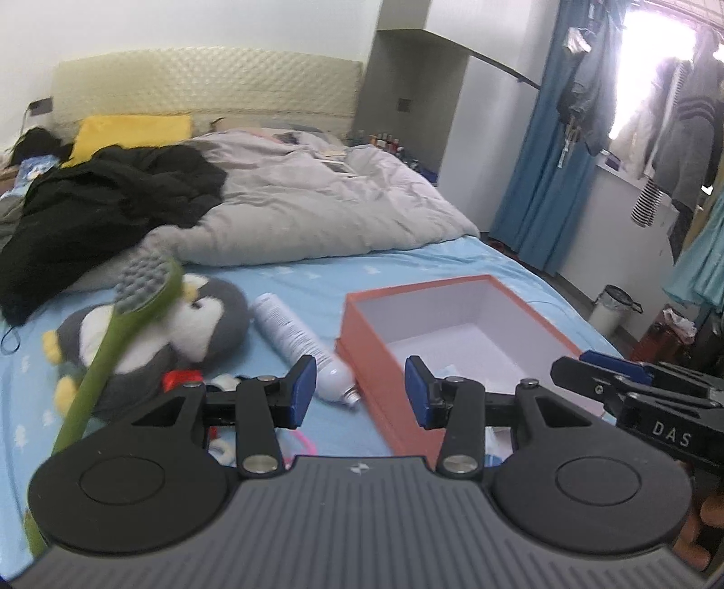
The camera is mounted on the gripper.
Query: Can you estimate how far point (165, 370) is from point (303, 301), in millimetres? Answer in JSON.
Result: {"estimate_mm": 305}
Query: What's the camera depth reading for point (590, 42), in millimetres? Answer in JSON.
Result: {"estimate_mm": 1242}
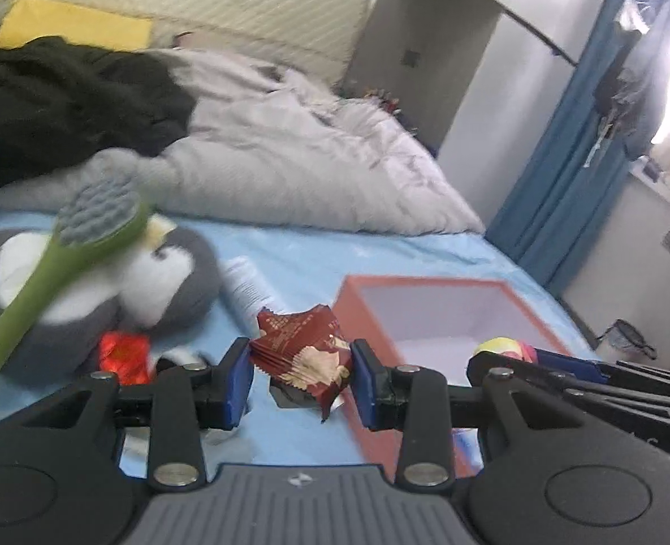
Query: Can you estimate how far point (227, 37) is from point (554, 216), in millimetres? Answer in JSON.
Result: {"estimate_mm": 1969}
Query: What's the camera depth reading for point (105, 192), in millimetres? Answer in JSON.
Result: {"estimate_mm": 379}
